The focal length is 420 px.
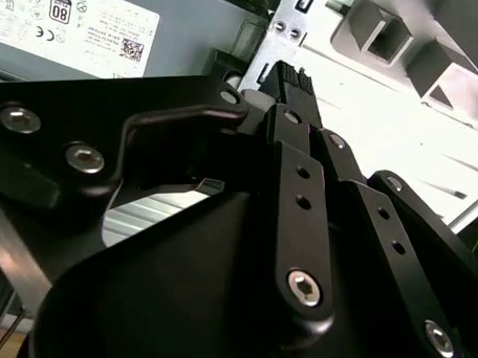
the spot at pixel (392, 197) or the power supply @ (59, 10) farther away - the power supply @ (59, 10)
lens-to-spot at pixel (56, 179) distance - 7 cm
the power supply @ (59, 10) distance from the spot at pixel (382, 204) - 16 cm
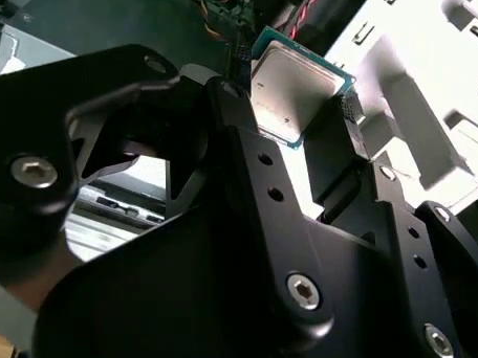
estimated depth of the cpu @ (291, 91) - 15 cm
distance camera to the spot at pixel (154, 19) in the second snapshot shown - 28 cm
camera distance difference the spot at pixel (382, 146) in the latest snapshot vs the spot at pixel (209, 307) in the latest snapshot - 33 cm
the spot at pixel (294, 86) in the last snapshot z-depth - 15 cm
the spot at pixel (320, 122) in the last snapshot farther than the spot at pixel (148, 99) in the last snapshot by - 5 cm
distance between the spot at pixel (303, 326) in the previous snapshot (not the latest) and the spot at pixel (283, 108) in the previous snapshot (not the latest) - 8 cm
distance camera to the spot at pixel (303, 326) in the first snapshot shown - 6 cm
